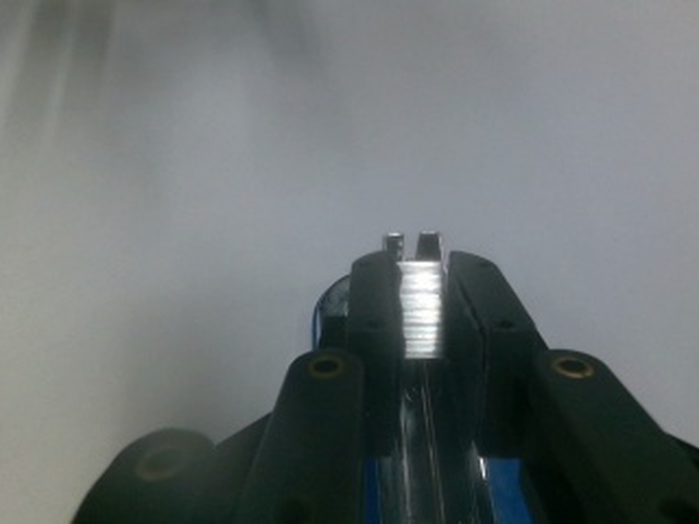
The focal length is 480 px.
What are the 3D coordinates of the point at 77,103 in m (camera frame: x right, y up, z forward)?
(-0.118, 0.069, 0.213)

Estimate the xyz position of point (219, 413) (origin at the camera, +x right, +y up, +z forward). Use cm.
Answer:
(-3.7, -4.4, 13.9)

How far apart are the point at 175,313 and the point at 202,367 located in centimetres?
2.2

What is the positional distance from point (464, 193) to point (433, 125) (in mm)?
37

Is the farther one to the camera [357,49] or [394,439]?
[357,49]

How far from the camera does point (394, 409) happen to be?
0.248 ft

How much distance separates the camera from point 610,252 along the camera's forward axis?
6.23 inches

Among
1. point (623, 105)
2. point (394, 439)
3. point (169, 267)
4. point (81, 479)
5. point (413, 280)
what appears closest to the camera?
point (394, 439)

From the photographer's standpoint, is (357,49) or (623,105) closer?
(623,105)

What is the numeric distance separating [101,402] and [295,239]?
0.078 m

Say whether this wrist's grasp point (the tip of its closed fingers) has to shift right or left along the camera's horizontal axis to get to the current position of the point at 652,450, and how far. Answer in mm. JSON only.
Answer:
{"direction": "right", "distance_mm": 19}

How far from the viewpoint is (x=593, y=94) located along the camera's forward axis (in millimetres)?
198

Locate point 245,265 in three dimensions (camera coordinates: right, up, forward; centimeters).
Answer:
(-3.5, -0.1, 16.5)

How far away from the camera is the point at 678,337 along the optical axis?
0.141m

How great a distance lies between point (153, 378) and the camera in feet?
0.479

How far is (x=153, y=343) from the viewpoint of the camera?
152 millimetres

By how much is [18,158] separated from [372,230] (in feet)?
0.483

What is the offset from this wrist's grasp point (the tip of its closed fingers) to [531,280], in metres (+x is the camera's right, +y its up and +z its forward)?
(0.045, 0.000, 0.043)

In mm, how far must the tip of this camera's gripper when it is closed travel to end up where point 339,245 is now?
59

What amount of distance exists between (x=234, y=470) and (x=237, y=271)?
10.7 centimetres

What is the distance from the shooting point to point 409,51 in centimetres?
21.9

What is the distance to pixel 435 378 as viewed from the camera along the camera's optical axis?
3.49 inches

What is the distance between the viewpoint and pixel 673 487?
47 mm

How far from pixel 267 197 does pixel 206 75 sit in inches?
3.13

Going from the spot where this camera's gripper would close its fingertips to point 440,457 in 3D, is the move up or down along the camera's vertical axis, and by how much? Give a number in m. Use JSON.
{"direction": "down", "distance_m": 0.028}

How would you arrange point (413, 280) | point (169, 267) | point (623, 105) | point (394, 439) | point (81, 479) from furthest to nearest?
point (623, 105), point (169, 267), point (81, 479), point (413, 280), point (394, 439)

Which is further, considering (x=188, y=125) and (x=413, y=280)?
(x=188, y=125)
